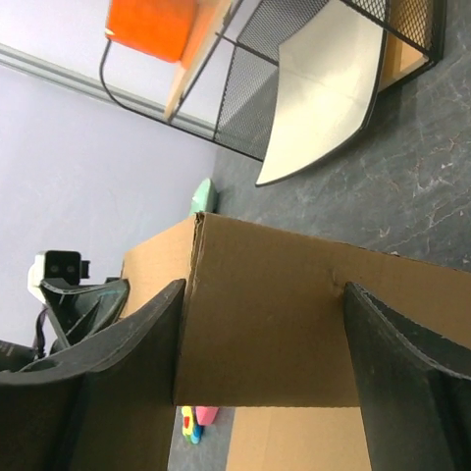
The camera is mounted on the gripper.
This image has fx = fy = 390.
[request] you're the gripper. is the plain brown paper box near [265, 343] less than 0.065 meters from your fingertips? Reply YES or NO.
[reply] YES
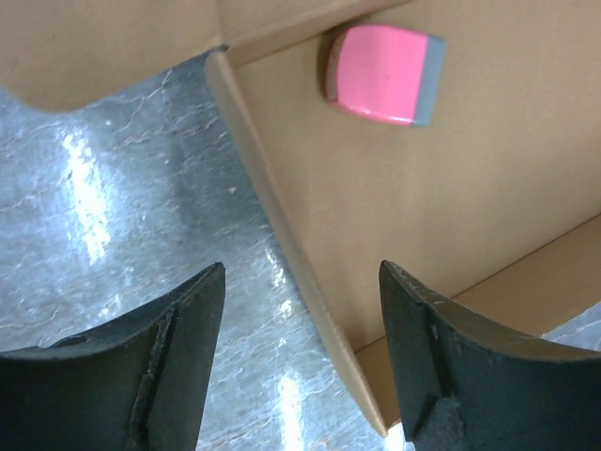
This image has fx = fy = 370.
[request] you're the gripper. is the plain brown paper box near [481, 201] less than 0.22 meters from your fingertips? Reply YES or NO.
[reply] YES
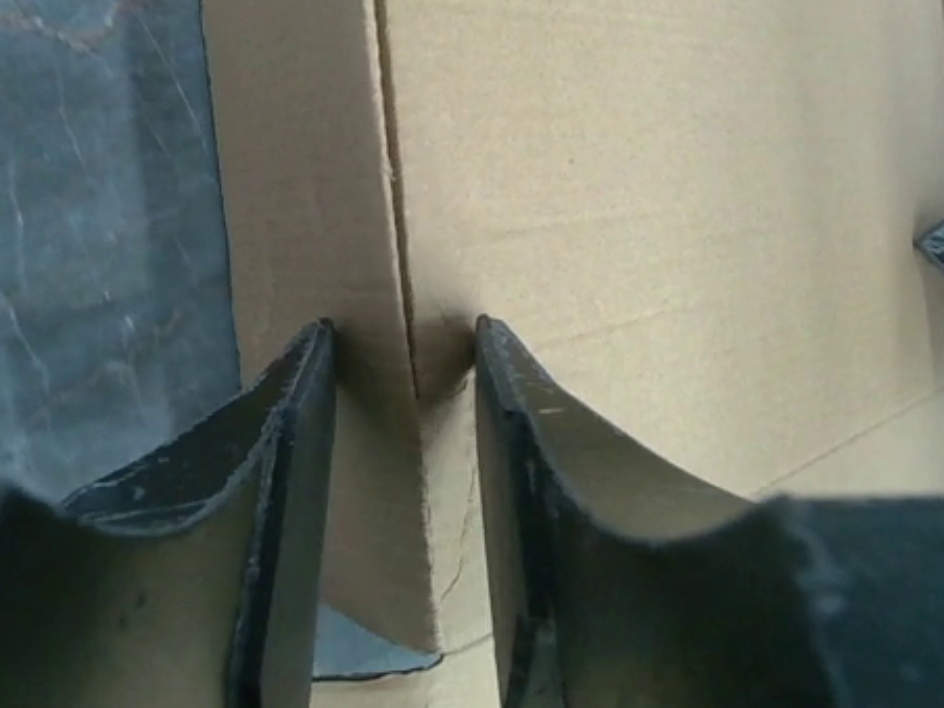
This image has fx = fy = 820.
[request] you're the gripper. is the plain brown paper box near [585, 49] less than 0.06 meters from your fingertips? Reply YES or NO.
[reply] NO
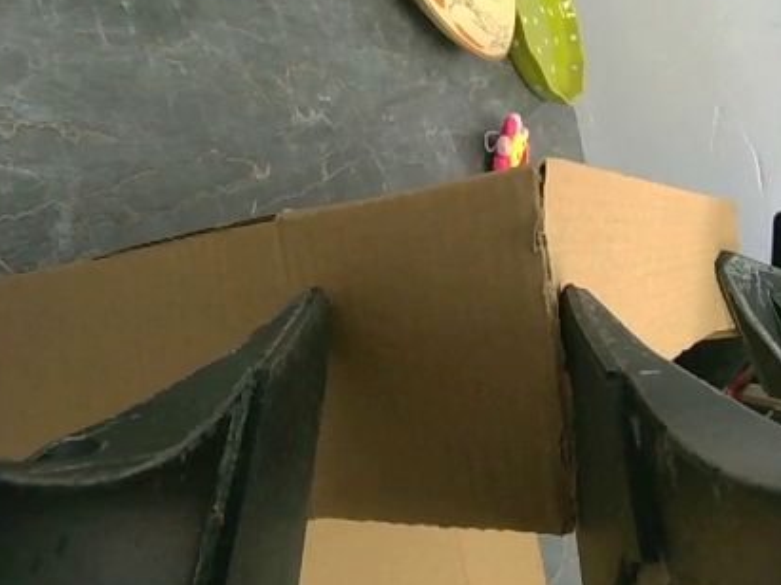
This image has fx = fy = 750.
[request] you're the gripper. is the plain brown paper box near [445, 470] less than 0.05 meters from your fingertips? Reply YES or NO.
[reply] YES
